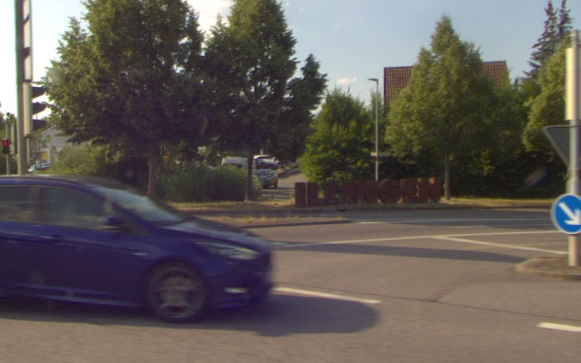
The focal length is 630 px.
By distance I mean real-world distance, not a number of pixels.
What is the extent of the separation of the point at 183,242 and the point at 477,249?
938cm

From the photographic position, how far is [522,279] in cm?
1003

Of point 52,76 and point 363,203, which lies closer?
point 52,76

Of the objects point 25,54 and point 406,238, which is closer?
point 25,54

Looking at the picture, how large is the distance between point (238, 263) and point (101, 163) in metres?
26.0

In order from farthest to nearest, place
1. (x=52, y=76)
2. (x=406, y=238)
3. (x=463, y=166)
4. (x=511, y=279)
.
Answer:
1. (x=463, y=166)
2. (x=52, y=76)
3. (x=406, y=238)
4. (x=511, y=279)

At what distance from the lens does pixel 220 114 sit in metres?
23.6

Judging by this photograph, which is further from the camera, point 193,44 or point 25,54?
point 193,44

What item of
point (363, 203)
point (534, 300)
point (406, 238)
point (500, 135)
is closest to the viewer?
point (534, 300)

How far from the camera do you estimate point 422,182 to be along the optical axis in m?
29.0

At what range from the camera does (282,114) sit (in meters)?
26.5

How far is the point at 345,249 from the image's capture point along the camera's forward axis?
524 inches

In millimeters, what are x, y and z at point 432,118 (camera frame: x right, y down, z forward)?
(6378, -2820, 30260)

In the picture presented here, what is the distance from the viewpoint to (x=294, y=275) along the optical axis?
9.49 meters

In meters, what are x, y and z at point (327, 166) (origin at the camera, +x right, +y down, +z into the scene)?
(2.04, -0.85, 37.38)

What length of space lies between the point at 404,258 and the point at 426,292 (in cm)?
378

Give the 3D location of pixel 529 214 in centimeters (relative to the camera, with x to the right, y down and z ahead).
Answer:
(934, 123, 2677)

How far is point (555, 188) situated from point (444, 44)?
35.8 feet

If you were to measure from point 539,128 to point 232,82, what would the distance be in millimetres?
15915

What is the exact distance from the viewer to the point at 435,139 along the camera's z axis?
29288 mm

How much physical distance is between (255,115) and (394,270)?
15469mm

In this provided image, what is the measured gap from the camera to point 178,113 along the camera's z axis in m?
23.1

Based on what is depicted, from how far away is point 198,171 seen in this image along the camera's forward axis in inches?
1286
